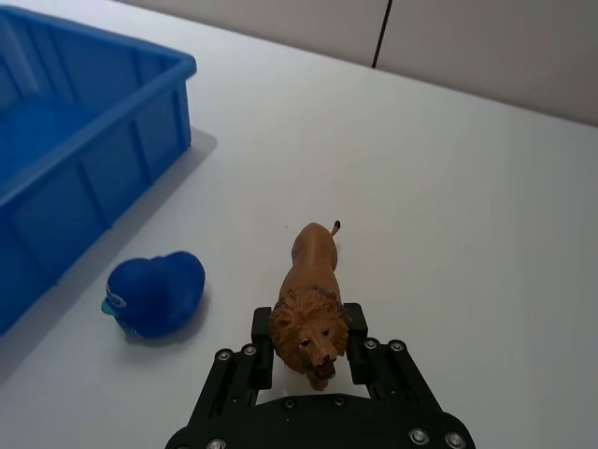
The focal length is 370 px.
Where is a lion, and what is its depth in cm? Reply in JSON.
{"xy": [314, 280], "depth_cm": 16.4}
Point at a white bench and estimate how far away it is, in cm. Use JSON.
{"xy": [448, 187], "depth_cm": 30.7}
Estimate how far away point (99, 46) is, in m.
0.278
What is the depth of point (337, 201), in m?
0.284
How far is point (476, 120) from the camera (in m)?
0.386
